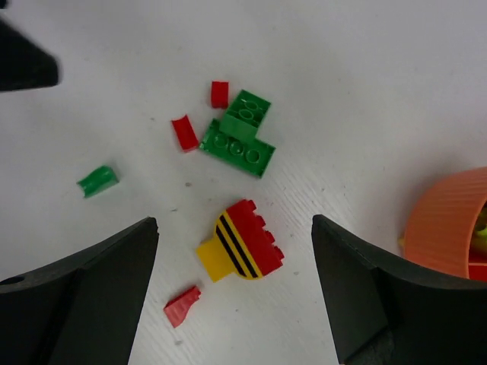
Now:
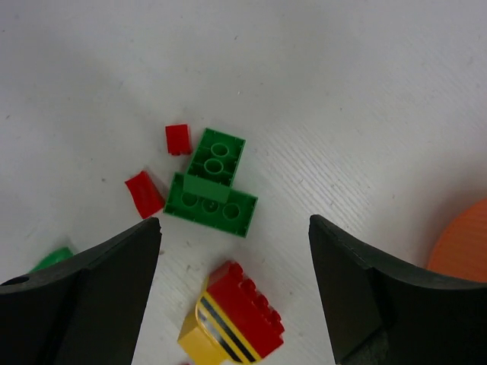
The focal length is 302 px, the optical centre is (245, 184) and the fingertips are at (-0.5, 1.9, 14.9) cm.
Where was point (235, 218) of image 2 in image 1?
[255, 162]
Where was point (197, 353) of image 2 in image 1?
[211, 262]
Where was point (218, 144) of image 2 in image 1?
[250, 102]
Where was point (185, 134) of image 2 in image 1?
[226, 89]
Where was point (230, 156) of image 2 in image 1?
[259, 111]
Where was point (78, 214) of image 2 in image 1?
[127, 142]
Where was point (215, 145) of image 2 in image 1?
[248, 102]
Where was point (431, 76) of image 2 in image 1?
[421, 79]
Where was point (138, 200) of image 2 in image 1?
[179, 137]
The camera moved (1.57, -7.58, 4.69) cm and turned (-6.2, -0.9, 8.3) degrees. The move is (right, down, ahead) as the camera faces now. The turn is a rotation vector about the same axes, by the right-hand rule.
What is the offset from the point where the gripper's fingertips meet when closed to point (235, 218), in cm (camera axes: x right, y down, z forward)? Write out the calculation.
In image 1: (255, 162)
Lens distortion: small
Without the rotation = (255, 162) rotated by (6.2, 0.9, -8.3) degrees = (254, 127)
Shift in y = 127 − 218 = -91 px
Pixels from centre = 127 − 184 = -57 px
Depth = (focal length × move down − pixels from centre × move ahead) ÷ shift = (302 × (-7.58) − (-57) × 4.69) ÷ (-91) = (-2289.16 − (-267.33)) ÷ (-91) = -2021.83 ÷ (-91) = 22.2 cm
Right of the camera = (x − centre x) × depth ÷ focal length = (235 − 245) × 22.2 ÷ 302 = -0.7 cm
Down from the camera = (y − centre y) × depth ÷ focal length = (218 − 184) × 22.2 ÷ 302 = 2.5 cm
Offset = (right, down, depth) − fingertips = (-0.7, 2.5, 22.2) − (-0.5, 1.9, 14.9) = (-0.2, 0.6, 7.3) cm
If I closed now, would that point be between the fingertips? no
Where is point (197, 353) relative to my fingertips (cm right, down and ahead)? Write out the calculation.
In image 1: (211, 262)
Lens distortion: small
Without the rotation = (211, 262) rotated by (6.2, 0.9, -8.3) degrees = (225, 232)
Shift in y = 232 − 353 = -121 px
Pixels from centre = 232 − 184 = 48 px
Depth = (focal length × move down − pixels from centre × move ahead) ÷ shift = (302 × (-7.58) − 48 × 4.69) ÷ (-121) = (-2289.16 − 225.12) ÷ (-121) = -2514.28 ÷ (-121) = 20.8 cm
Right of the camera ≈ -3.3 cm
Down from the camera ≈ 11.8 cm
Offset = (right, down, depth) − fingertips = (-3.3, 11.8, 20.8) − (-0.5, 1.9, 14.9) = (-2.8, 9.9, 5.9) cm
If I closed now, would that point be between the fingertips? no
